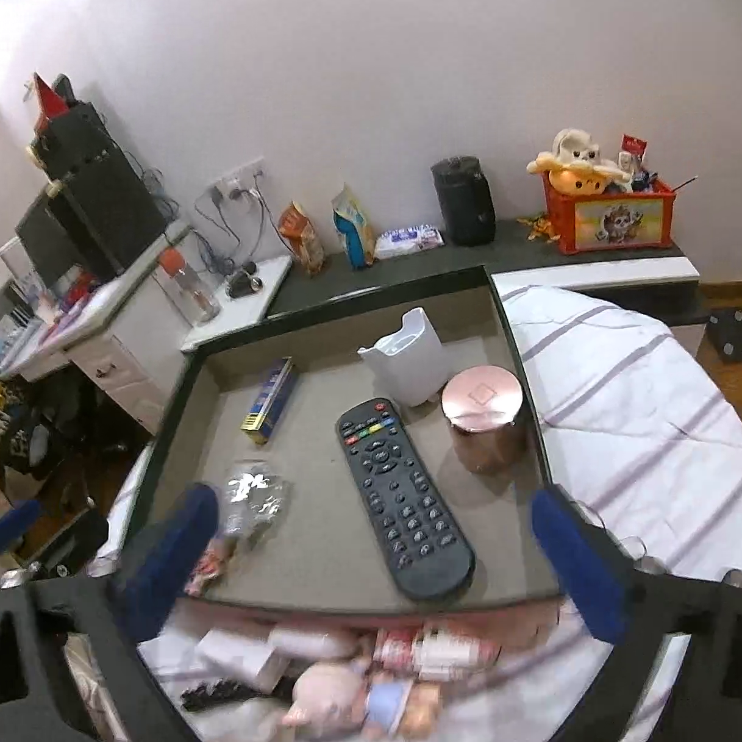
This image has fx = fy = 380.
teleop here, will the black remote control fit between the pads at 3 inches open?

yes

